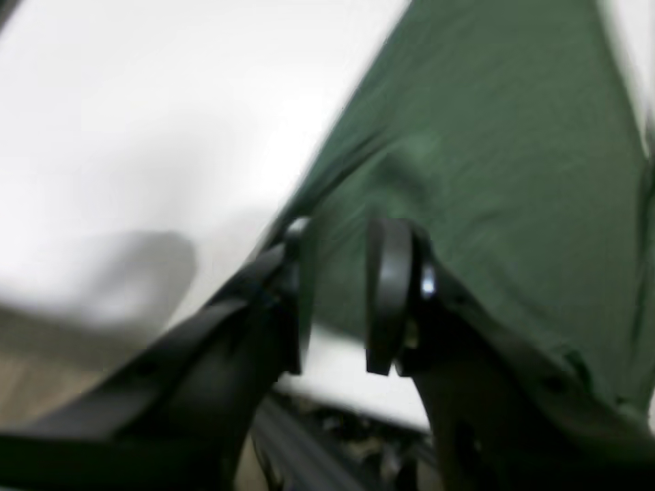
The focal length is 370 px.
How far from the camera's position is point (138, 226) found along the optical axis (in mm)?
160

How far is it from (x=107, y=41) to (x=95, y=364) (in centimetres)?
12.7

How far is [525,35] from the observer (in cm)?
28.4

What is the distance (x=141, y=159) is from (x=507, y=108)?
0.25 m

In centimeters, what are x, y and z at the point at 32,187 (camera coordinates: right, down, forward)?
(-10.7, -2.1, 14.0)

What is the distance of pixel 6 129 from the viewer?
0.439 ft

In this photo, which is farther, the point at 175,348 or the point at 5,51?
the point at 5,51

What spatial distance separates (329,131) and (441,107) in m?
0.09

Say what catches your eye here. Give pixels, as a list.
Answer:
- shirt [507,170]

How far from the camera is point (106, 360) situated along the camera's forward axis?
0.524ft

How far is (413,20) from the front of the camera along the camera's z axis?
22.2 centimetres

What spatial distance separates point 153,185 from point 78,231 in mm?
33

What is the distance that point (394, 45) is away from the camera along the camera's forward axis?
0.22 metres

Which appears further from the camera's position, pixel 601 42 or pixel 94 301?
pixel 601 42

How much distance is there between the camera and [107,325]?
0.521 ft

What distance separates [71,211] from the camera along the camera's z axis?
14.8 centimetres

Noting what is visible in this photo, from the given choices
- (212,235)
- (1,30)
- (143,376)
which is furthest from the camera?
(212,235)

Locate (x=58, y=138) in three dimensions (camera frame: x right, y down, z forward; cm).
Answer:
(-9.9, -3.9, 14.2)
